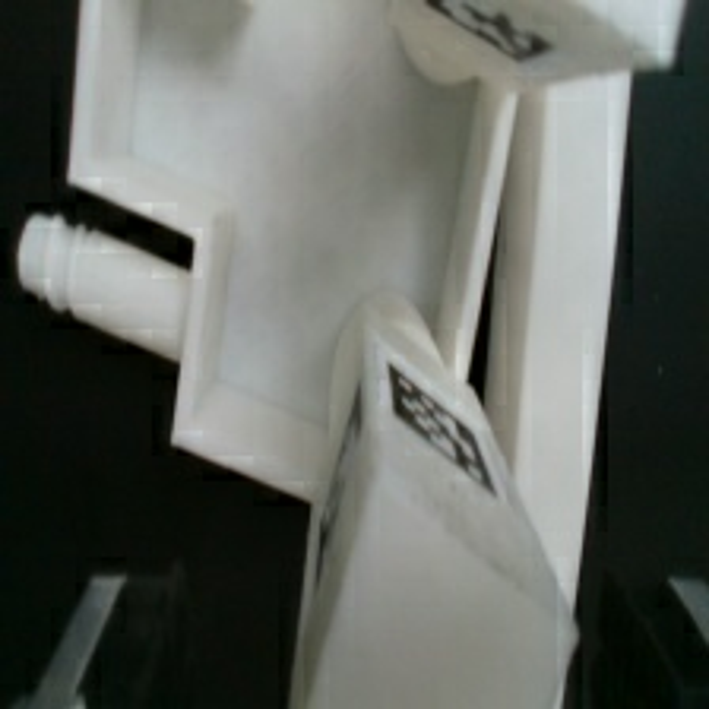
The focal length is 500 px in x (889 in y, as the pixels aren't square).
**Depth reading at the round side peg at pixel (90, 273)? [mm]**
135 mm

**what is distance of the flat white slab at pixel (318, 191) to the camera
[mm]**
151 mm

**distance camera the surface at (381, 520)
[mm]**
64 mm

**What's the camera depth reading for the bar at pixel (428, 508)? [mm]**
65 mm

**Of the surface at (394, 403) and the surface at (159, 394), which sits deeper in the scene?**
the surface at (159, 394)

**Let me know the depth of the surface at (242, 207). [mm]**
151 mm

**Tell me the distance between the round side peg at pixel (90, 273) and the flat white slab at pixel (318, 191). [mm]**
64 mm

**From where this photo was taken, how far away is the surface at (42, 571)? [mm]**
162 mm

